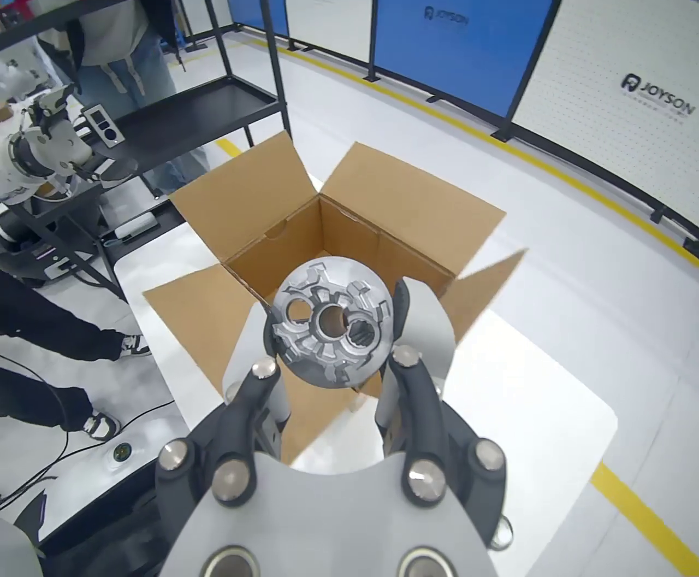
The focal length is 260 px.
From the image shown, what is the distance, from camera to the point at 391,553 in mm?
49

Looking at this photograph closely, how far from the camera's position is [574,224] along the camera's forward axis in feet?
5.000

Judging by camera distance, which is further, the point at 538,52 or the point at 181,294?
the point at 538,52

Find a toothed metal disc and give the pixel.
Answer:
(327, 322)

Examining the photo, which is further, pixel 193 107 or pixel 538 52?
pixel 538 52

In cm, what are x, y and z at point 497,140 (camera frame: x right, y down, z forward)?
(124.0, -120.9, 198.1)

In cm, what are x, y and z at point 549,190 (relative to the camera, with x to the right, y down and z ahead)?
(139.8, -68.4, 167.6)

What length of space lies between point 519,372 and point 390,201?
1.286 ft

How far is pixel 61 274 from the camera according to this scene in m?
1.333

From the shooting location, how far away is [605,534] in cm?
78.0

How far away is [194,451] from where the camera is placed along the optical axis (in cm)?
6.7

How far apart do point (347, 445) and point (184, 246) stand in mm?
602

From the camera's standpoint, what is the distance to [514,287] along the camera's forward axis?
1305 mm

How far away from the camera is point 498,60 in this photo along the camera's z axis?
1.711 metres

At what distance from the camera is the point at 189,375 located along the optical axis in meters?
0.503

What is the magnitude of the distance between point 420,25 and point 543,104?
115.9 centimetres

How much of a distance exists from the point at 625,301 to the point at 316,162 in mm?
1981

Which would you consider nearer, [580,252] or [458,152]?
[580,252]
